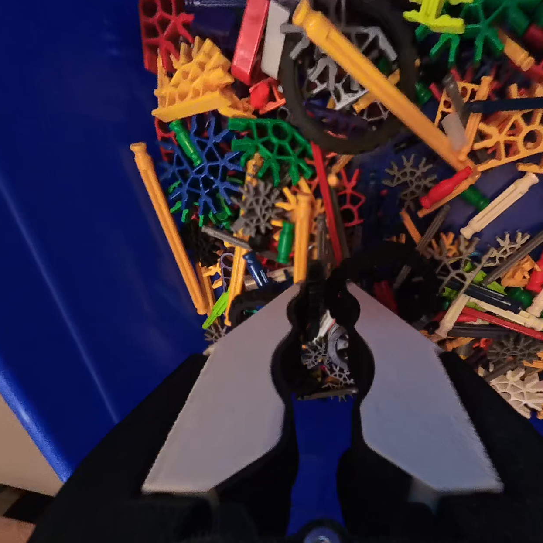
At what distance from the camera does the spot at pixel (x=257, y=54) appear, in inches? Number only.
5.0
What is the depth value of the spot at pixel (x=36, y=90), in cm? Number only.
12.5
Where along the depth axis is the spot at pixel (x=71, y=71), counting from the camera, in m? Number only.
0.135
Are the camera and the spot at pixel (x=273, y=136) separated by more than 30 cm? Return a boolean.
false
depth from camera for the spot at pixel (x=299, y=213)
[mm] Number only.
146
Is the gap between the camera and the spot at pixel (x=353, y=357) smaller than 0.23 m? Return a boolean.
true
